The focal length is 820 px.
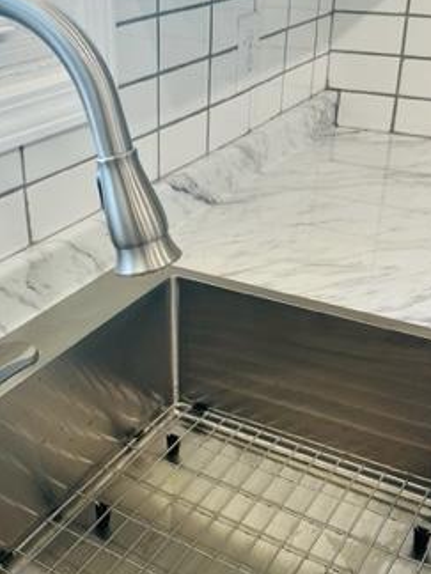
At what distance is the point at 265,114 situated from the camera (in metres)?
1.59

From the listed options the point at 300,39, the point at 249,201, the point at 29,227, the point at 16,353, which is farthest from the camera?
the point at 300,39

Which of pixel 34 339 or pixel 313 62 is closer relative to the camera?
pixel 34 339

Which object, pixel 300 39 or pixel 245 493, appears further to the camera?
pixel 300 39

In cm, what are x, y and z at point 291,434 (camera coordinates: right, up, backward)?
(10, -19, -106)

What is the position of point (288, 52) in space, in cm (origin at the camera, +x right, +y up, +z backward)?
(14, 45, -162)

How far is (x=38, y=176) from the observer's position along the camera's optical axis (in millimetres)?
998

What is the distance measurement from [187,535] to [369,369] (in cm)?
31

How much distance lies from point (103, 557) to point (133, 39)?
67 centimetres

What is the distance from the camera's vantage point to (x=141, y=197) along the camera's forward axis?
22.6 inches

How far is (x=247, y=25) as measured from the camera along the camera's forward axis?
1.42 m

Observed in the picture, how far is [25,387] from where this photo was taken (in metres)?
0.85

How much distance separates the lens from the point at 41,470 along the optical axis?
0.89 m

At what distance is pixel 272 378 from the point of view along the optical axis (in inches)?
41.7

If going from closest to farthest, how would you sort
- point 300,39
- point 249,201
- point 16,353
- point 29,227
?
1. point 16,353
2. point 29,227
3. point 249,201
4. point 300,39

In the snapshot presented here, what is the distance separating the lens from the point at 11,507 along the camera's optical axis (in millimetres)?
848

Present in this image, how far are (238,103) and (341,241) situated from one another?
369mm

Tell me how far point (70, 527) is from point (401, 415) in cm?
42

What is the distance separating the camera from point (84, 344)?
0.93 m

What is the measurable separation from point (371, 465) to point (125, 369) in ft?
1.07

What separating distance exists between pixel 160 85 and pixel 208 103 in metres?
0.17

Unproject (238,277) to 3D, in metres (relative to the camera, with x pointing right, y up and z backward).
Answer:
(0.03, 0.01, -1.09)
